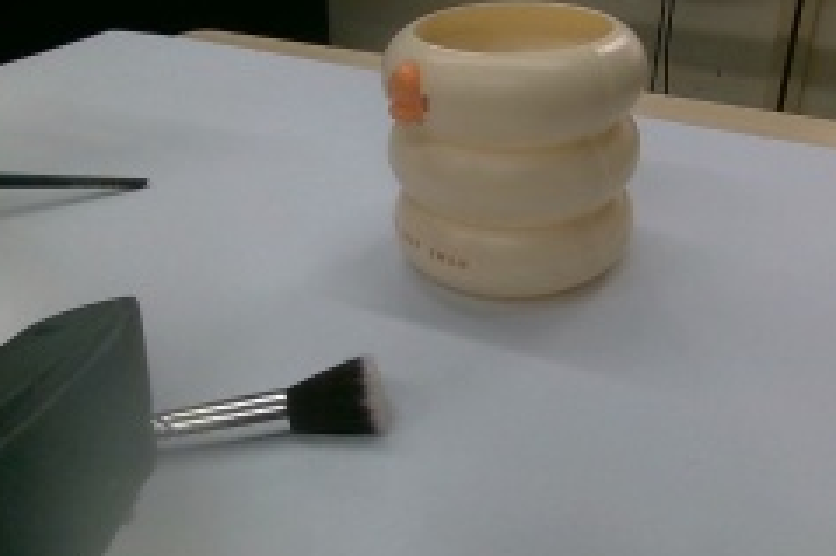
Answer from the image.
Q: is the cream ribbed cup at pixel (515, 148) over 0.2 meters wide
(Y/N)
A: N
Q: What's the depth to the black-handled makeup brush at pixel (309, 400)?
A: approx. 0.241 meters
